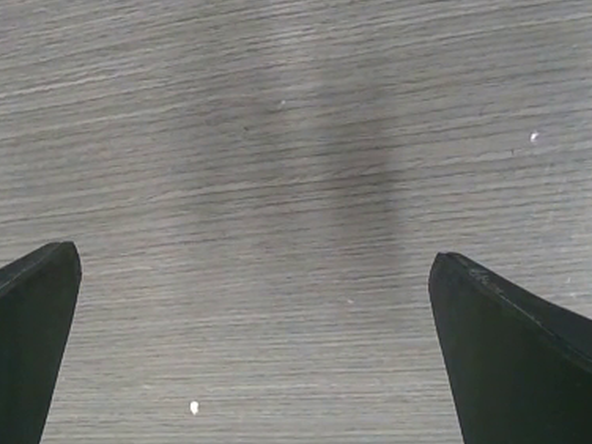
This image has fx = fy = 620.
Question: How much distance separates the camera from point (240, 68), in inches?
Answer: 9.4 in

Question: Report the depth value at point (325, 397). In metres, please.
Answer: 0.252 m

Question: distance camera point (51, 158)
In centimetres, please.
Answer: 25.7 cm

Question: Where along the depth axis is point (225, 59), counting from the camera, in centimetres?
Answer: 23.8 cm

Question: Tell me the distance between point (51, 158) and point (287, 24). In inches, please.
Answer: 4.5 in

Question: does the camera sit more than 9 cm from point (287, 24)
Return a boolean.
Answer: true

